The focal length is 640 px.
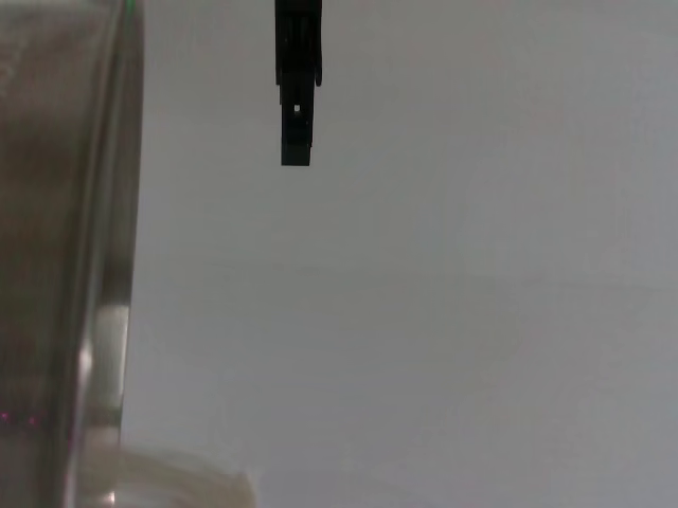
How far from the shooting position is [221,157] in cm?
51.7

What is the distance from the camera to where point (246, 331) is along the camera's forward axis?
1.714 ft

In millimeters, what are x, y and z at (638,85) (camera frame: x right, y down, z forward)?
(242, -141, 537)

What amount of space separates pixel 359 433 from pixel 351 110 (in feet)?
0.86

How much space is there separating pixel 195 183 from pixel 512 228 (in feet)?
0.85

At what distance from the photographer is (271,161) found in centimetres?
51.8

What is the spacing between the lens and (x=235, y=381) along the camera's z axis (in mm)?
529

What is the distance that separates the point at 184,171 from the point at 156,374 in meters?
0.17

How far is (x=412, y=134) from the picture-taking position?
0.52 m

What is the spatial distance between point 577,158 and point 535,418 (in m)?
0.21

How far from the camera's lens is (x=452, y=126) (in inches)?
20.42

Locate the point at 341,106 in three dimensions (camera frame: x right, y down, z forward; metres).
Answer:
(-0.004, -0.120, 0.516)

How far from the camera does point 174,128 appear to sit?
1.688 ft

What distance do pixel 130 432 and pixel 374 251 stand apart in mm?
239

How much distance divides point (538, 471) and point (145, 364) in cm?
32.6

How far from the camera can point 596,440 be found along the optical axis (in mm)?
513

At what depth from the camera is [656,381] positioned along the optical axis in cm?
52.1

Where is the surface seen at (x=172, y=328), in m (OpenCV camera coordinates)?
(-0.141, 0.059, 0.522)
